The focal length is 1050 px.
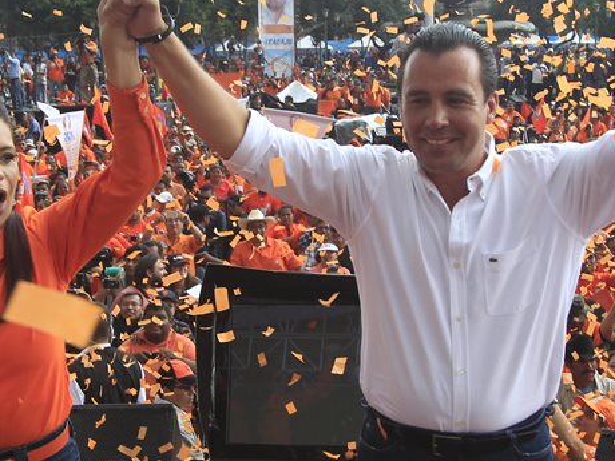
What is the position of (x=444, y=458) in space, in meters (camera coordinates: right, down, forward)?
(0.30, 0.50, 2.29)

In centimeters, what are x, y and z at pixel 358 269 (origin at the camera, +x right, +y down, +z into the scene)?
(12, 9, 244)

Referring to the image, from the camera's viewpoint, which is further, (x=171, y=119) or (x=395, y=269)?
(x=171, y=119)

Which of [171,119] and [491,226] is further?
[171,119]

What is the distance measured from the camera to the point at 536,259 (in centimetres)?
233

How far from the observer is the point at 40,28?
56.7 m

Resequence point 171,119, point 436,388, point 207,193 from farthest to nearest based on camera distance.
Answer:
point 171,119, point 207,193, point 436,388

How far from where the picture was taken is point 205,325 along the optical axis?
4600mm

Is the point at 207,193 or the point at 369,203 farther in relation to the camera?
the point at 207,193

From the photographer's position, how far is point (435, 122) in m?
2.31

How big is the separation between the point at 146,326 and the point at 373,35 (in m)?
8.17

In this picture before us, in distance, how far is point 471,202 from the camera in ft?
7.71

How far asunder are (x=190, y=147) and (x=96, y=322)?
1572 cm

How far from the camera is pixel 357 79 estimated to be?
26881 mm

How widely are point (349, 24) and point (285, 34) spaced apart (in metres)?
35.9

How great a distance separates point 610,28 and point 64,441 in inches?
1670

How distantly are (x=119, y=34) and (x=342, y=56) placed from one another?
4158 centimetres

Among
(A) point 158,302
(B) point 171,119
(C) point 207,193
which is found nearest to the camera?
(A) point 158,302

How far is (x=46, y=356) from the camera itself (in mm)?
2537

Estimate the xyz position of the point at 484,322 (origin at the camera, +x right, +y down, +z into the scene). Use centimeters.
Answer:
(38, 20, 229)

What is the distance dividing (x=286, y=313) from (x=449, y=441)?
2.33 meters

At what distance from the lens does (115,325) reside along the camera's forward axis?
27.0ft

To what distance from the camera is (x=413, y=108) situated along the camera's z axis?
234cm
